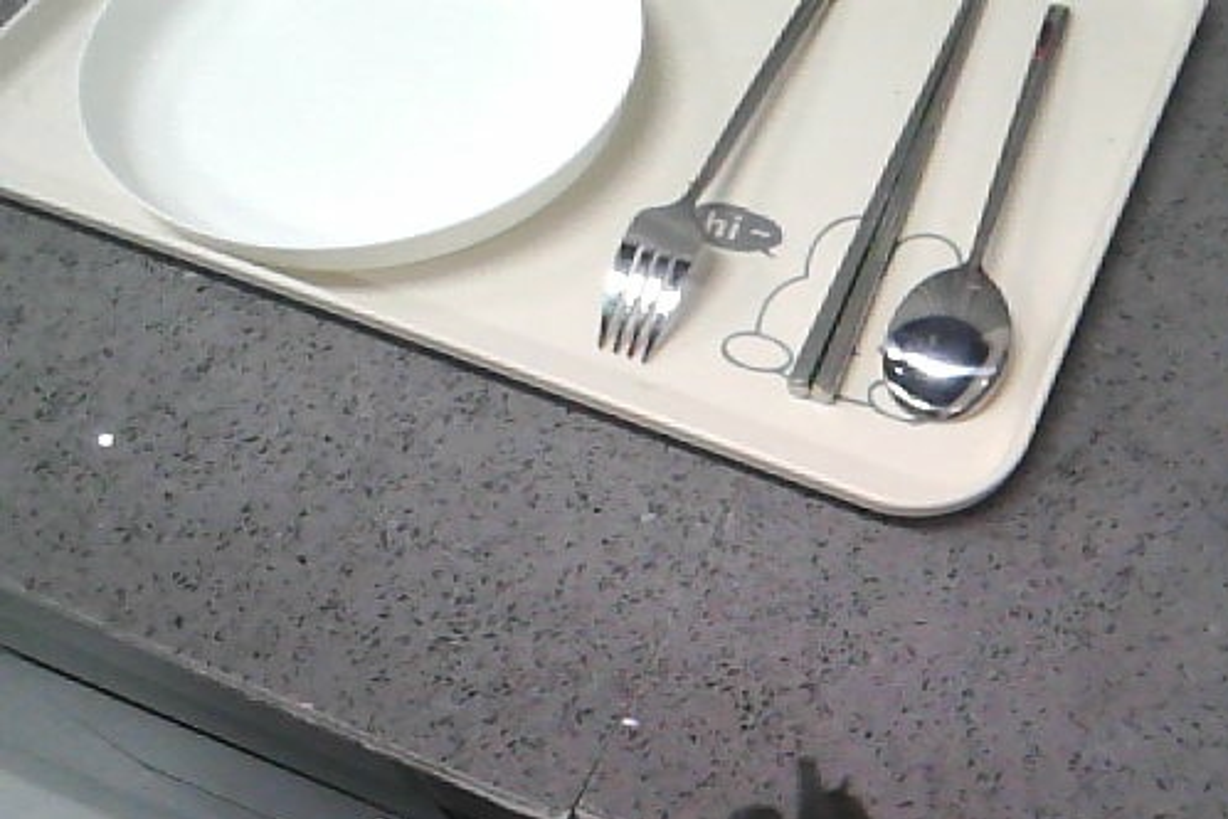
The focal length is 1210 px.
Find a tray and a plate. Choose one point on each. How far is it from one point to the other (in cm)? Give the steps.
Tray: pixel (506, 307), depth ≈ 37.5 cm
Plate: pixel (304, 134), depth ≈ 40.7 cm
Offset across the image ≈ 9.8 cm
Depth offset = 40.7 − 37.5 = 3.2 cm
Straight-line distance = √(offset across the image² + depth offset²) = √(9.8² + 3.2²) = 10.3 cm
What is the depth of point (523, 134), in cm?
40.5
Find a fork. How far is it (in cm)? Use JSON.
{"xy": [644, 284], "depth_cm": 36.9}
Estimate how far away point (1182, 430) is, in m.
0.35
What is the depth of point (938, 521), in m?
0.34
